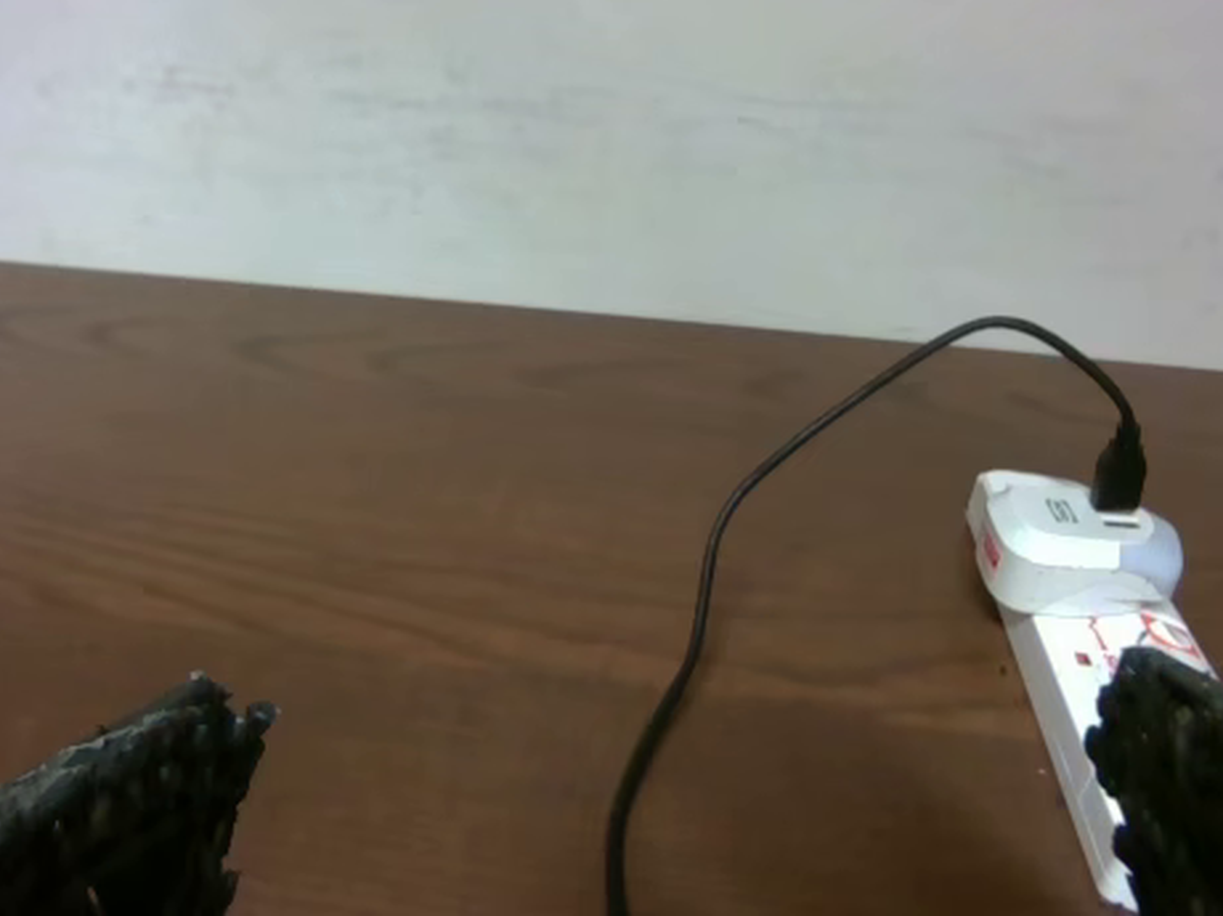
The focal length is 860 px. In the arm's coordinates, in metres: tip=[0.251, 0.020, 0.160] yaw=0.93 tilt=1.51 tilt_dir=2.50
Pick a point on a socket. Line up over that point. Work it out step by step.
Socket: at (1046, 540)
Spot straight below the gripper: below the picture
Offset right in the picture ~ 0.152 m
Offset up in the picture ~ 0.194 m
Picture right, in the arm's axes = (cos(yaw), sin(yaw)) = (cos(0.93), sin(0.93)) = (0.598, 0.802)
Picture up, in the arm's axes = (-sin(yaw), cos(yaw)) = (-0.802, 0.598)
Move = offset right * picture right + offset up * picture up = 0.152 * (0.598, 0.802) + 0.194 * (-0.802, 0.598) = (-0.065, 0.238) m
Goal = tip + move = (0.251, 0.020) + (-0.065, 0.238) = (0.186, 0.258) m
Length of the move = sqrt((-0.065)**2 + 0.238**2) = 0.247 m
Lined up before moving (within 0.02 m)? 0.247 >= 0.02, so no
